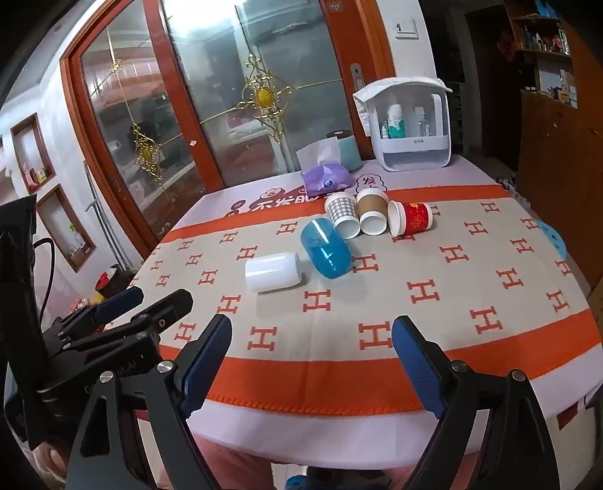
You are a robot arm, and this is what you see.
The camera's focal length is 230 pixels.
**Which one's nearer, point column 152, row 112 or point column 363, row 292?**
point column 363, row 292

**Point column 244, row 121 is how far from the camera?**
79 centimetres

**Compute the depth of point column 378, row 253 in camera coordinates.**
43 centimetres

